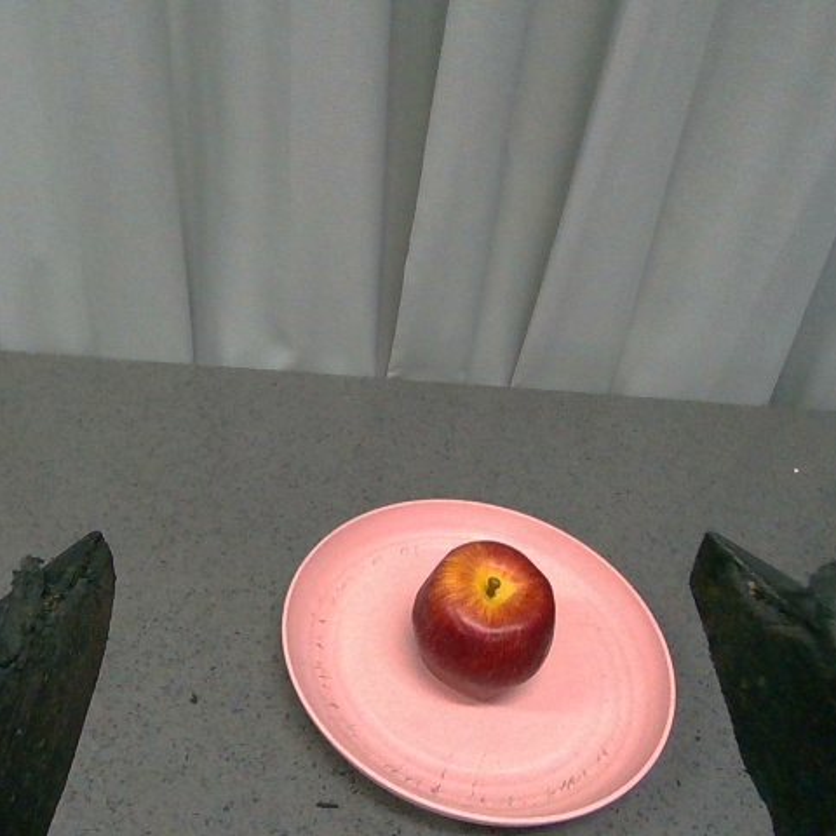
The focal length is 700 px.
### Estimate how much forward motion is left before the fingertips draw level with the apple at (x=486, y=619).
18.8 centimeters

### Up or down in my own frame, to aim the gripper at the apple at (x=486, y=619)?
down

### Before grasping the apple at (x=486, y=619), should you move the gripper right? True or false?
true

